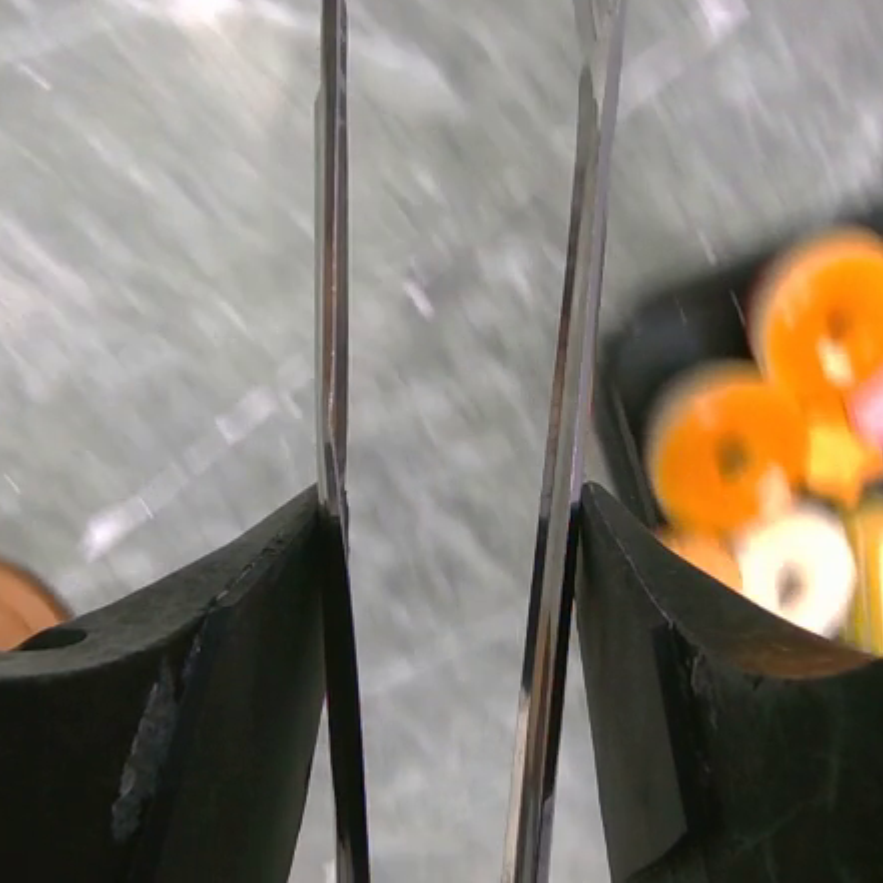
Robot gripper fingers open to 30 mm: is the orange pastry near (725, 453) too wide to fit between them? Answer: Yes.
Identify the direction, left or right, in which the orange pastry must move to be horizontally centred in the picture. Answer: Left.
